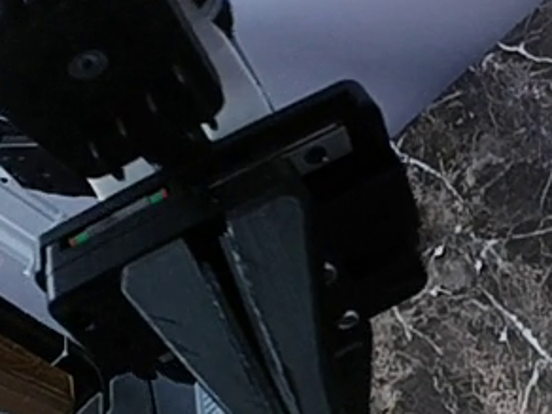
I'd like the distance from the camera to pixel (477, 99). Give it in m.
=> 0.621 metres
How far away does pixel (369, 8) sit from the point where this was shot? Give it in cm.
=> 66.6 centimetres
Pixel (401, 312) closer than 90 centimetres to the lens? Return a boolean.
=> true
